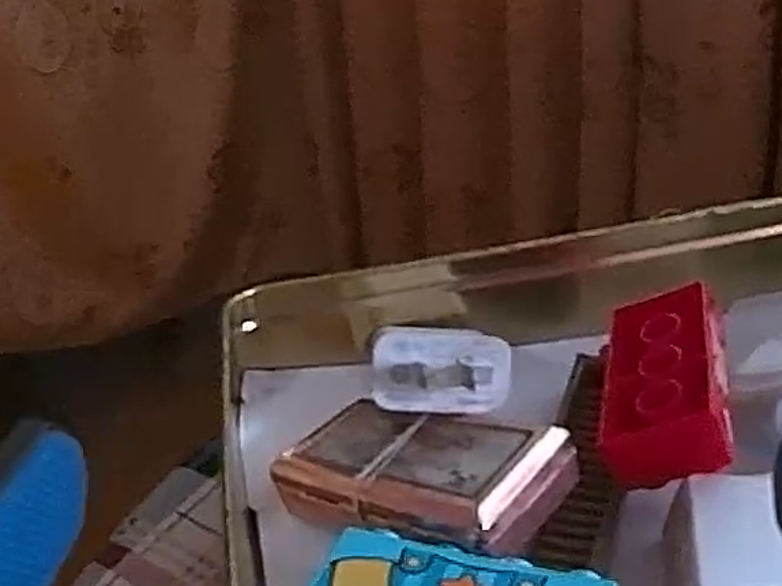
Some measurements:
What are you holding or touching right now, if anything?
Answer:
Nothing that I can see.
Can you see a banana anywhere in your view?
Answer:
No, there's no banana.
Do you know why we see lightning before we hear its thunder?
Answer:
Light travels much faster than sound, so the flash reaches us first.
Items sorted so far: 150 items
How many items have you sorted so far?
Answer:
I have sorted 150 items so far.
Work out how long the thing near (444, 367) is. [centimetres] Roughly is fine.
Answer:
4
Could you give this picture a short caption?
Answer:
Assorted small items in a gold-rimmed container
